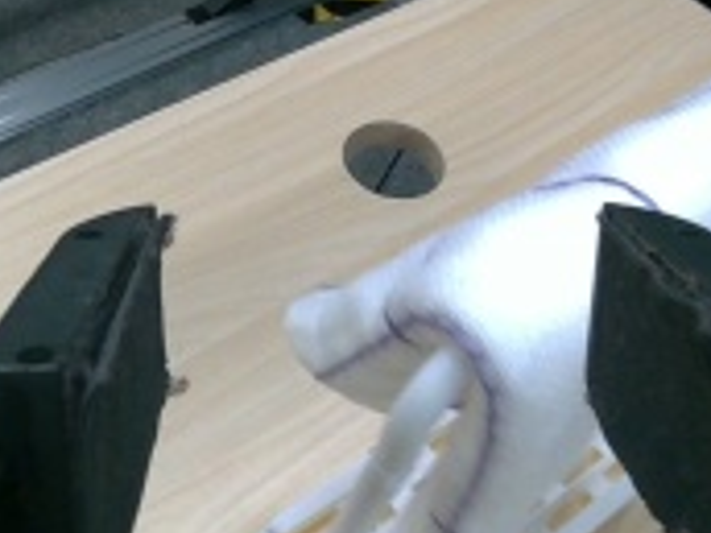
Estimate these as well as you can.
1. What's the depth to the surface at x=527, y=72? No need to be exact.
It's roughly 48 centimeters from the lens.
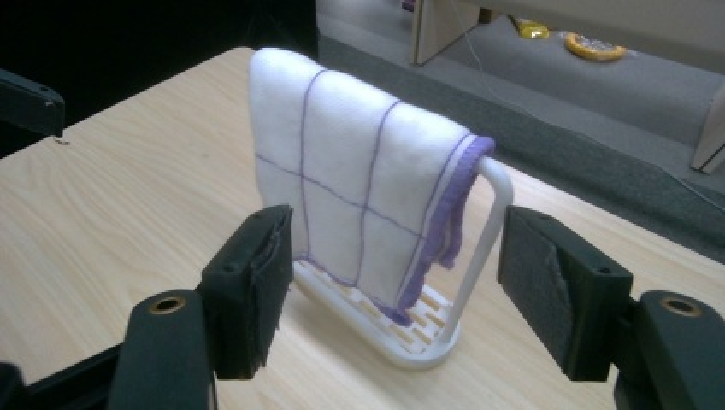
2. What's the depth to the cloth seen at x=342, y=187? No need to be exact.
It's roughly 20 centimeters from the lens.
